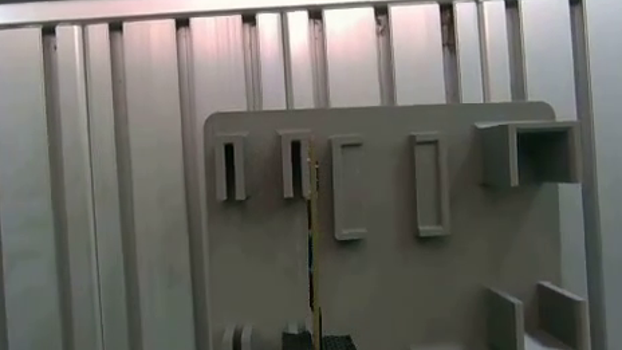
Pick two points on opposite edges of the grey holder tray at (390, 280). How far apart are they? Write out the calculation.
Physical size ≈ 20.9 cm
Edge pixels: (205, 262), (560, 249)
Size in pixels = √((560 − 205)² + (262 − 249)²) = 355 px
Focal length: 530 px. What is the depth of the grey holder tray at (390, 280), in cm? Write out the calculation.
Depth = focal length × physical size / size in pixels = 530 × 20.9 / 355 = 31.2 cm
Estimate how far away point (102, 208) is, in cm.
31.4
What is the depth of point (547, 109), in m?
0.311
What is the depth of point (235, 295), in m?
0.308
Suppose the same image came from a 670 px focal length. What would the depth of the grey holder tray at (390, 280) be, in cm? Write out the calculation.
Depth = focal length × physical size / size in pixels = 670 × 20.9 / 355 = 39.4 cm
